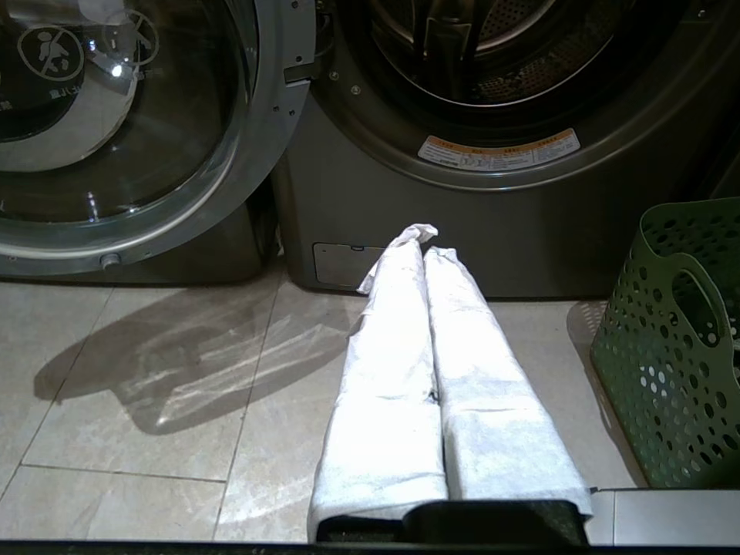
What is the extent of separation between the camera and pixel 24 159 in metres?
0.53

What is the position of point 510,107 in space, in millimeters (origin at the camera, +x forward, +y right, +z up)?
(793, 223, 269)

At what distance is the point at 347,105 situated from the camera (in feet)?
2.35

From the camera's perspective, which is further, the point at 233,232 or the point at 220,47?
the point at 233,232

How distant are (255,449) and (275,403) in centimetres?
8.4

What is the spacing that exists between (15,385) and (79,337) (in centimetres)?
12.6

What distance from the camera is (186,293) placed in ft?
3.34

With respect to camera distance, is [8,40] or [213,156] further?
[213,156]

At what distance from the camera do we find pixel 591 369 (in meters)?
0.90

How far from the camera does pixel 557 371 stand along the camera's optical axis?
897mm

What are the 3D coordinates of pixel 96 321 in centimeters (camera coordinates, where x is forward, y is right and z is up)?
(97.1, -52.6, -8.4)

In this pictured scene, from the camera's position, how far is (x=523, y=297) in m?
0.98

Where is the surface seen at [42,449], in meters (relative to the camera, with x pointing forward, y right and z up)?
(0.809, -0.529, -0.278)

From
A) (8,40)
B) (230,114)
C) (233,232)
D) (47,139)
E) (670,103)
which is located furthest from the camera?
(233,232)

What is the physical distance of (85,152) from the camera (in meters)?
0.55

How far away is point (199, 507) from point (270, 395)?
20.5 centimetres

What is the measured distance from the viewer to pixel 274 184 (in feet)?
2.70

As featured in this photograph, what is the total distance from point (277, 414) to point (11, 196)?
0.50 m

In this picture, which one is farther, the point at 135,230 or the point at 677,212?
the point at 677,212

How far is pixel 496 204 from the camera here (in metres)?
0.81

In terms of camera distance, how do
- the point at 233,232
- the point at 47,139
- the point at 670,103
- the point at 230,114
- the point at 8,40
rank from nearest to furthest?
1. the point at 8,40
2. the point at 47,139
3. the point at 230,114
4. the point at 670,103
5. the point at 233,232

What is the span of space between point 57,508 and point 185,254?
17.97 inches

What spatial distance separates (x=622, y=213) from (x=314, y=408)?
0.61m
